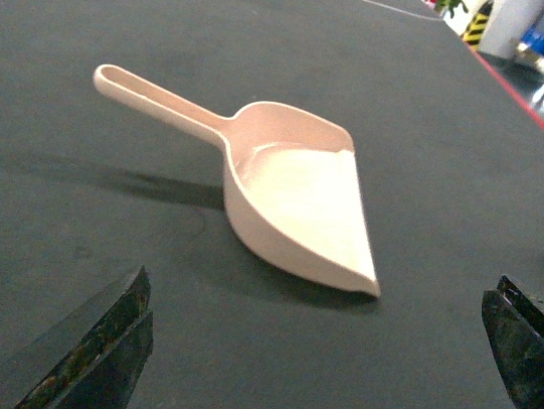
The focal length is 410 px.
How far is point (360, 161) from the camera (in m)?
0.526
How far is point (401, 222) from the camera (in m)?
0.452
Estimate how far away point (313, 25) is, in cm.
95.2
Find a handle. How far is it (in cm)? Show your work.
Location: (115, 82)
Edges: (94, 73), (221, 130)
Size in the image = sqrt((221 - 94)**2 + (130 - 73)**2) = 139 px
Actual size ~ 12.0 cm
Distance from the camera = focal length * actual size / size in the image = 410 * 12.0 / 139 = 35.4 cm
